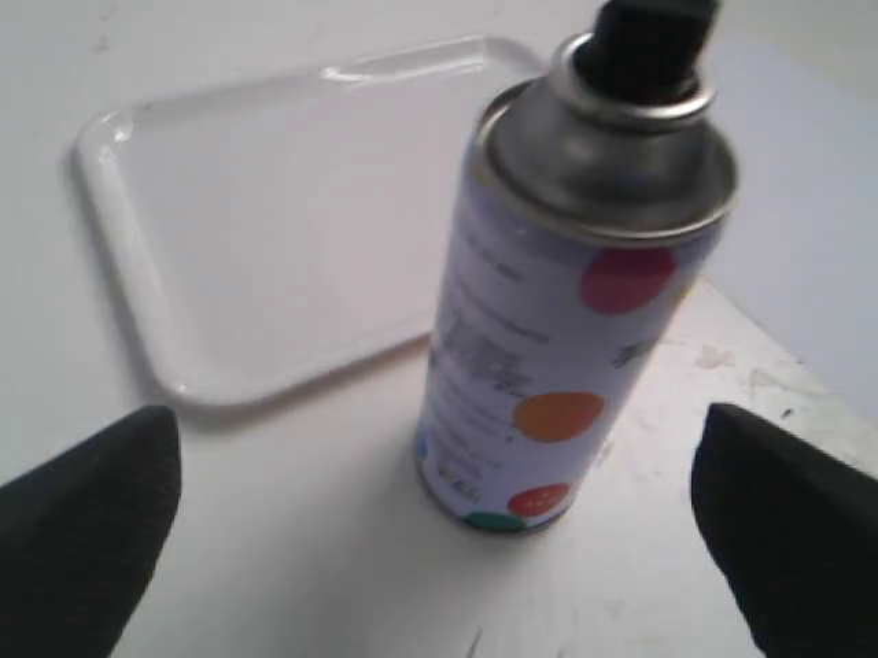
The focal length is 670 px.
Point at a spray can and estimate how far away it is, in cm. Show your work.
Location: (575, 273)
Edge pixels: (450, 238), (694, 281)
Apparent size = √((694 − 450)² + (281 − 238)²) = 248 px
Actual size ≈ 5.4 cm
Distance from the camera = focal length × actual size / apparent size = 670 × 5.4 / 248 = 14.6 cm
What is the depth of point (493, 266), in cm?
14.4
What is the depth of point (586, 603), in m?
0.212
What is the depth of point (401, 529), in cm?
22.2
